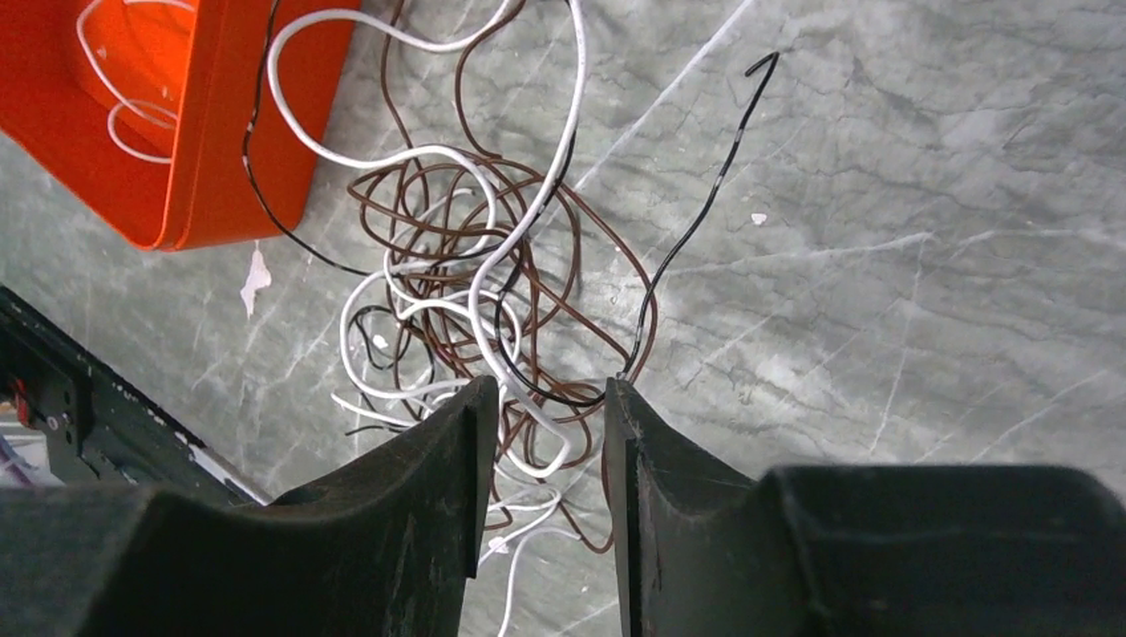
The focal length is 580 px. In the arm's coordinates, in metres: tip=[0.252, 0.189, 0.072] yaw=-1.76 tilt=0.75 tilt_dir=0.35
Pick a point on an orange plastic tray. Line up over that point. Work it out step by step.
Orange plastic tray: at (56, 96)
Going straight down, the gripper lands at: (636, 328)
Gap right in the image: about -0.303 m
Gap up in the image: about 0.093 m
Image right, in the arm's axes = (cos(yaw), sin(yaw)) = (cos(-1.76), sin(-1.76)) = (-0.188, -0.982)
Image up, in the arm's axes = (-sin(yaw), cos(yaw)) = (0.982, -0.188)
Move = gap right * image right + gap up * image up = -0.303 * (-0.188, -0.982) + 0.093 * (0.982, -0.188) = (0.148, 0.280) m
New position = tip + move = (0.252, 0.189) + (0.148, 0.280) = (0.400, 0.469) m
Length of the move = sqrt(0.148^2 + 0.280^2) = 0.317 m
Lined up already (within 0.02 m)? 0.317 >= 0.02, so no
